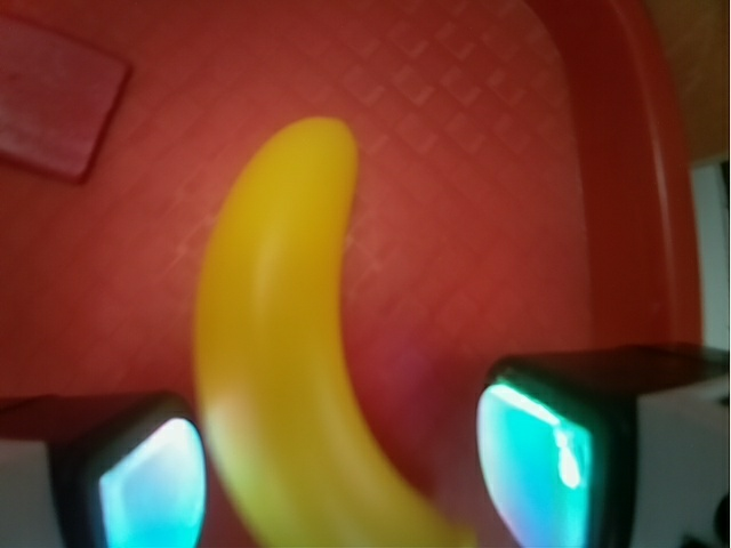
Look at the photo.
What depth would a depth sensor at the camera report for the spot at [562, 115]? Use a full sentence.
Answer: The spot at [562, 115] lies at roughly 9.4 centimeters from the camera.
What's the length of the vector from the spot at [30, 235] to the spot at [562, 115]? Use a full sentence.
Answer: Measured in 3D, the distance from the spot at [30, 235] to the spot at [562, 115] is 12.9 centimeters.
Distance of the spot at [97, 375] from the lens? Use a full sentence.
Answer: Measured from the camera, the spot at [97, 375] is 7.6 centimeters away.
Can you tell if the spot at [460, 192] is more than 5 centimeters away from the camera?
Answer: yes
